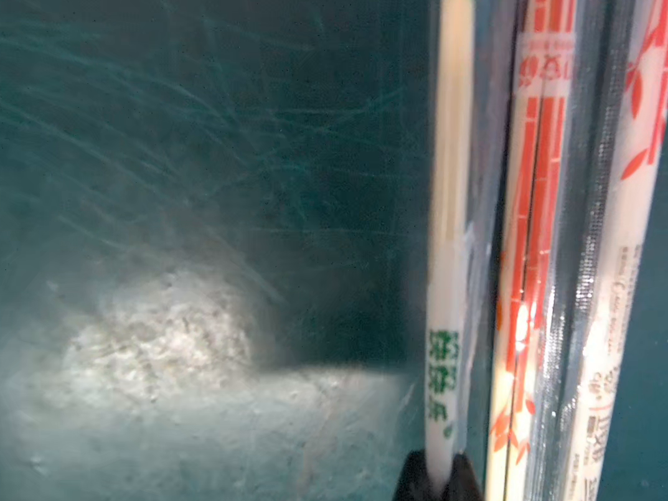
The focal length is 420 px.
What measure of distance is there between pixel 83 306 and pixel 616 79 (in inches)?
5.13

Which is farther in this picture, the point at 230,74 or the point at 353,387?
the point at 353,387

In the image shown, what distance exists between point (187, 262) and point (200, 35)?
0.043 m

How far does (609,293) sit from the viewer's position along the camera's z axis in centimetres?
10.5

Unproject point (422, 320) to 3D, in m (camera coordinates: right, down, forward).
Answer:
(0.024, 0.017, 0.108)

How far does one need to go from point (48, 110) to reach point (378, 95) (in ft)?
0.204

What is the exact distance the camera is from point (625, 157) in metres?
0.093

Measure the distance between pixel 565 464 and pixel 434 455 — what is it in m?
0.076

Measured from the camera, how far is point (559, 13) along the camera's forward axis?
8.2 centimetres

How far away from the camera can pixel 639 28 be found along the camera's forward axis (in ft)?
0.277

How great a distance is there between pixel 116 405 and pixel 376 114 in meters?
0.088

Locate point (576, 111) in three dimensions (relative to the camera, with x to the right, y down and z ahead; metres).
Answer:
(0.058, -0.031, 0.091)

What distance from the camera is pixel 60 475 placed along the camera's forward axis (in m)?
0.117

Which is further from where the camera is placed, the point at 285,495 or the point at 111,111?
the point at 285,495

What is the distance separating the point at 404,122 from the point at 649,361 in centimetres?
10.7

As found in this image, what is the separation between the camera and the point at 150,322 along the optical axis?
10.5 centimetres

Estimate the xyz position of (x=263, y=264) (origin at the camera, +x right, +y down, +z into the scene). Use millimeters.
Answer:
(-15, 3, 102)

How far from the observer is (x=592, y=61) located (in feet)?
0.289

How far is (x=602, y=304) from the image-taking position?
0.106m

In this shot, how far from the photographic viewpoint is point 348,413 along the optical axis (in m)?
0.116
